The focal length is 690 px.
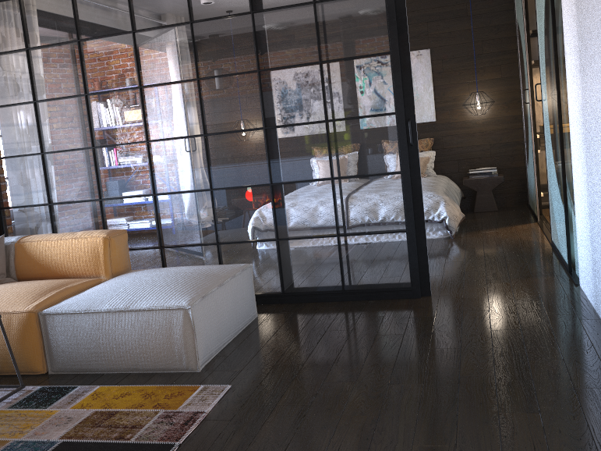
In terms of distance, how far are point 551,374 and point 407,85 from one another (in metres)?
2.06

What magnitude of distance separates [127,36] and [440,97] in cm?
465

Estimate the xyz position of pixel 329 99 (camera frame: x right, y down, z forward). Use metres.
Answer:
(0.18, -0.81, 4.43)

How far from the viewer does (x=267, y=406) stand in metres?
2.96

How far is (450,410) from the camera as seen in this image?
273 centimetres

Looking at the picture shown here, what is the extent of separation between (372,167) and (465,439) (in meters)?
2.26

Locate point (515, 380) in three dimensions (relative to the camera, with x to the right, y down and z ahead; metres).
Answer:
(0.91, 0.65, 2.97)

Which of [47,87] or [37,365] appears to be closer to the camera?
[37,365]

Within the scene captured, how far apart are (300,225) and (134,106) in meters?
1.43

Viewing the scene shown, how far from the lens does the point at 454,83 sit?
27.2 feet

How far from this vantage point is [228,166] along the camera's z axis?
4.66 metres

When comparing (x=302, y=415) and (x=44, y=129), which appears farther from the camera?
(x=44, y=129)

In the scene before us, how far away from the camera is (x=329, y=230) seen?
456 centimetres

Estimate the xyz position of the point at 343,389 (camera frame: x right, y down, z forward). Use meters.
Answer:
(0.19, 0.72, 3.06)

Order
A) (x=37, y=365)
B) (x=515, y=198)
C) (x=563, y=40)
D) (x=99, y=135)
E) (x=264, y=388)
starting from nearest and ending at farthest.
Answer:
(x=264, y=388)
(x=37, y=365)
(x=563, y=40)
(x=99, y=135)
(x=515, y=198)

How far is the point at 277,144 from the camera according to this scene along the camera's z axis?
4.56m

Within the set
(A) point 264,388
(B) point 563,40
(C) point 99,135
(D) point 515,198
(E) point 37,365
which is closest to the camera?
(A) point 264,388

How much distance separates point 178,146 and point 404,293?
1813 millimetres

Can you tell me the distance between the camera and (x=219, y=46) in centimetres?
455

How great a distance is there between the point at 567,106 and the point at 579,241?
89 cm

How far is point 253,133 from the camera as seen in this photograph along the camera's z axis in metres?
4.58

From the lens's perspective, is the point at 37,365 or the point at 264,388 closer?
the point at 264,388

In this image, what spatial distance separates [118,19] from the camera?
469 centimetres
